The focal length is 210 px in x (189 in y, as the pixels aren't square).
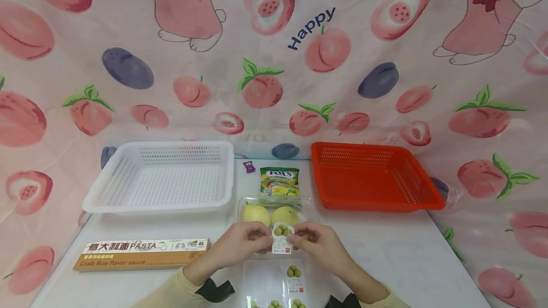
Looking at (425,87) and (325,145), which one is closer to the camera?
(425,87)

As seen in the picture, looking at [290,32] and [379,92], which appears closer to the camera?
[290,32]

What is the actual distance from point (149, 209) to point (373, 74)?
0.71 metres

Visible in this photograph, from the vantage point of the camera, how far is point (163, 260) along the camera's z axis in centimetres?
47.5

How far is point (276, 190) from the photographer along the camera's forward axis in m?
0.64

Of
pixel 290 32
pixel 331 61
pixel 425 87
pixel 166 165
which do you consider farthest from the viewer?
pixel 166 165

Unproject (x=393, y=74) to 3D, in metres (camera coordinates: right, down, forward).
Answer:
(0.304, -0.225, 0.517)

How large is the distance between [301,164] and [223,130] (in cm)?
31.8

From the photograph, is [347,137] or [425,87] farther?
[347,137]

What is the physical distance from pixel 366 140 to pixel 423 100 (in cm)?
20.2

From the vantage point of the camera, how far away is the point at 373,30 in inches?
16.69

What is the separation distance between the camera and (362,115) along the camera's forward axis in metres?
0.62

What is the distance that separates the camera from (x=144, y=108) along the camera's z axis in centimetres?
57.4

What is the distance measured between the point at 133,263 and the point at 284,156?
1.764 ft

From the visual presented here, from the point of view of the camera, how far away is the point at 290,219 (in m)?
0.53

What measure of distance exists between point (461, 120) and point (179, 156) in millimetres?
824

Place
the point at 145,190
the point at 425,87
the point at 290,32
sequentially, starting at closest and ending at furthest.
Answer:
the point at 290,32
the point at 425,87
the point at 145,190

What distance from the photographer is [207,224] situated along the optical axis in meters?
0.57

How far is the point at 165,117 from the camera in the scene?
59.7cm

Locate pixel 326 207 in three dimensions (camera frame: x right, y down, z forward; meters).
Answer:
(0.169, 0.183, 0.646)

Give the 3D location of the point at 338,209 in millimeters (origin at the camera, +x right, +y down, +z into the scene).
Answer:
(204, 190, 644)

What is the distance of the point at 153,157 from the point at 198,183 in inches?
7.35

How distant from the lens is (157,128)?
2.092ft
